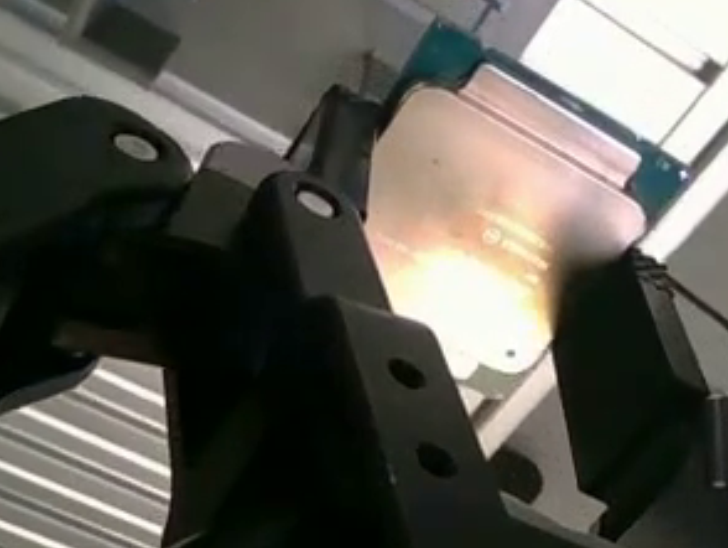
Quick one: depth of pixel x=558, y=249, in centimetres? 14.6 cm
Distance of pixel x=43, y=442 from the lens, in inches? 19.1 in
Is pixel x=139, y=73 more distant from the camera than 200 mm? yes
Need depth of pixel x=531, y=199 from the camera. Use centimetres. 14.1 cm
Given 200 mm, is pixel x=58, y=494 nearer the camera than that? no
